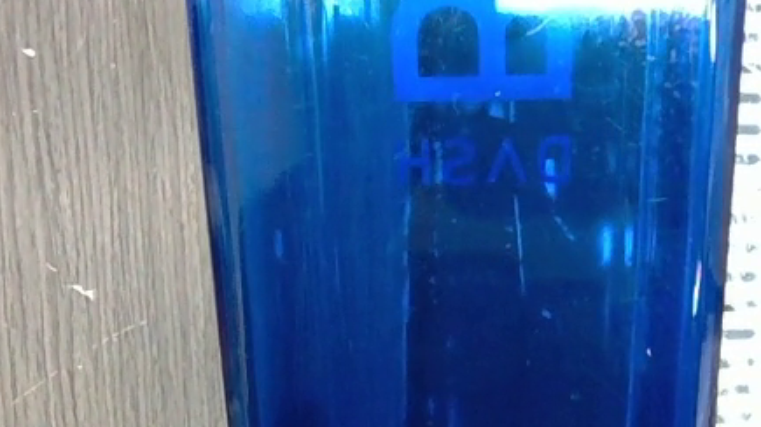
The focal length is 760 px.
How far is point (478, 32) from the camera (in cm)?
7.8
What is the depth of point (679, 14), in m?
0.079
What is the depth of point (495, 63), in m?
0.078
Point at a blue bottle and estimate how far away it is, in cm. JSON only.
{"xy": [466, 55], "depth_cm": 7.8}
